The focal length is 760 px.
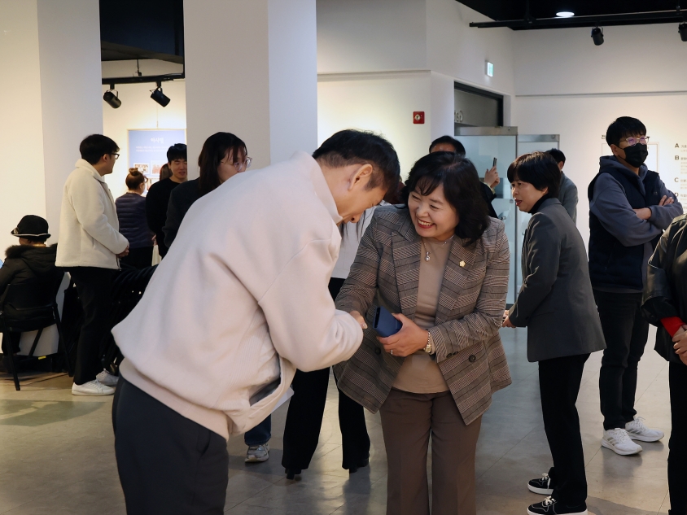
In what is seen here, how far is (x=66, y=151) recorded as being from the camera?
6.46 metres

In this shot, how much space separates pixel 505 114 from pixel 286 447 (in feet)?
28.8

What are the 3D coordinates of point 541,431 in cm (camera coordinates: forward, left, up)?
(462, -121, -106)

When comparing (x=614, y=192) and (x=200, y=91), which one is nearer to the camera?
(x=614, y=192)

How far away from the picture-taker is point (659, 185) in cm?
440

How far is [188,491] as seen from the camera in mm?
1752

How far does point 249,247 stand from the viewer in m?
1.67

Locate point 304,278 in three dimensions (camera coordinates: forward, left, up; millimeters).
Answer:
(1691, 86, -47)

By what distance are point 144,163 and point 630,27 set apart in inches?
294

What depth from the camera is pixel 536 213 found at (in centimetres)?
337

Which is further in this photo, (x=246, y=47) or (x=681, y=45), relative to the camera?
(x=681, y=45)

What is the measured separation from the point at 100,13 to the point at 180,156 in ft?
9.86

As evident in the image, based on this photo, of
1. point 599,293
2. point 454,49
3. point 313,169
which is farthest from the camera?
point 454,49

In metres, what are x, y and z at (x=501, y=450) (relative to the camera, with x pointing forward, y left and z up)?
(4.29, -0.89, -1.09)

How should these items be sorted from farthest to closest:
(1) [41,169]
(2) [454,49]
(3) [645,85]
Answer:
1. (3) [645,85]
2. (2) [454,49]
3. (1) [41,169]

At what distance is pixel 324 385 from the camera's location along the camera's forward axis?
3.79 metres

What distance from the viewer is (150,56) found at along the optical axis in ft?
31.4

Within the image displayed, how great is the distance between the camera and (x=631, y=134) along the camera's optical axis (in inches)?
164

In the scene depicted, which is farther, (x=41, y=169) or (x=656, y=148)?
(x=656, y=148)

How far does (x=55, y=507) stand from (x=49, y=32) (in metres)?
4.26

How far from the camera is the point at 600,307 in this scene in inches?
164

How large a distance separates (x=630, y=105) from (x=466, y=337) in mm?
9761

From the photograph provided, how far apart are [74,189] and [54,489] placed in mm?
2388
